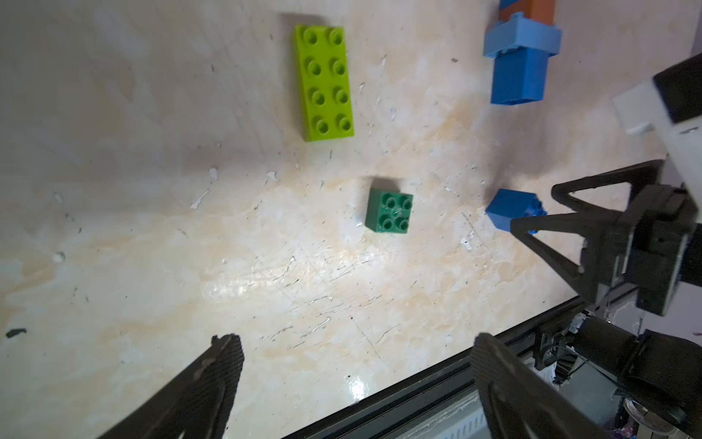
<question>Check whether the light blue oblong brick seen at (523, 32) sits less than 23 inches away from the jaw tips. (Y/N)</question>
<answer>Y.</answer>
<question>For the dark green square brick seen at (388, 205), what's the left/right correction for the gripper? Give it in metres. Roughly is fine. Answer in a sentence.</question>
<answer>Seen from the wrist camera, the dark green square brick seen at (388, 205) is offset from the fingertips by 0.03 metres to the right.</answer>
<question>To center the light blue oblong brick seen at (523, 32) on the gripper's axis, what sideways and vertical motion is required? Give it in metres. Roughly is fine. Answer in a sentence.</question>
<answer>To center the light blue oblong brick seen at (523, 32) on the tool axis, the gripper moves 0.14 metres to the right and 0.12 metres up.</answer>
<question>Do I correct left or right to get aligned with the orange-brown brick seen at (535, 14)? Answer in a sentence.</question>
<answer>Relative to the gripper, the orange-brown brick seen at (535, 14) is on the right.</answer>
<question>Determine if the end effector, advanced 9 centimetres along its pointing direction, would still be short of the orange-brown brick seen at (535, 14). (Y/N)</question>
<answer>Y.</answer>
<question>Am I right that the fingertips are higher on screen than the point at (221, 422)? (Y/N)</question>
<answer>Y.</answer>
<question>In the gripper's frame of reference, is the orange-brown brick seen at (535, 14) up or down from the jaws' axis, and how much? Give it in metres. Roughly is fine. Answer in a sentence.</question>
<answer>The up/down offset of the orange-brown brick seen at (535, 14) from the tool axis, in the gripper frame, is 0.13 metres up.</answer>
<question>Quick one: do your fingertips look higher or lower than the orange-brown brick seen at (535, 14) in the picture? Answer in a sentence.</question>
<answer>The fingertips are lower in the picture.</answer>
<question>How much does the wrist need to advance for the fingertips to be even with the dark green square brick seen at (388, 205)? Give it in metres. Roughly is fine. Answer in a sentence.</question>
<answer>For the fingertips to be even with the dark green square brick seen at (388, 205), the arm must advance 0.11 metres.</answer>
